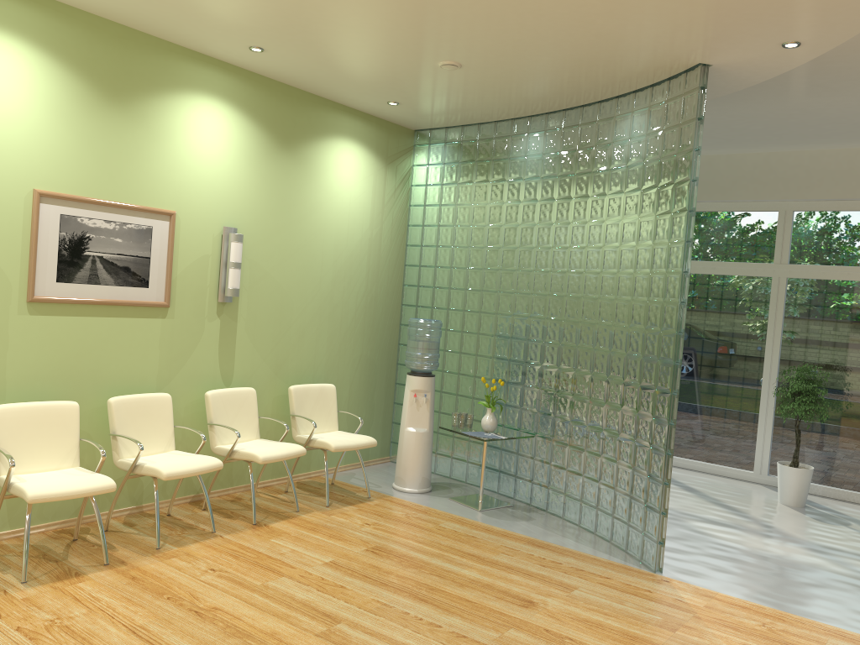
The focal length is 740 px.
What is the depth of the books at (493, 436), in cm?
609.3
